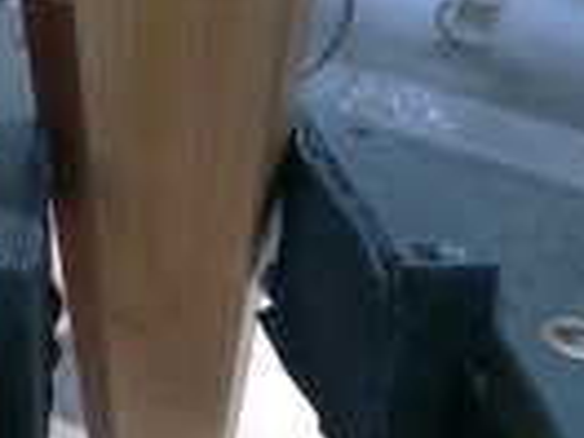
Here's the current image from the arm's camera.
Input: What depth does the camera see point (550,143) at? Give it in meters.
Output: 1.779 m
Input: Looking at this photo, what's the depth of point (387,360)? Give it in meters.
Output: 0.079 m
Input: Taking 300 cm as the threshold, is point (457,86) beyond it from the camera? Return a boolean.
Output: false
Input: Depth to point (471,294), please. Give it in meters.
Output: 0.077 m
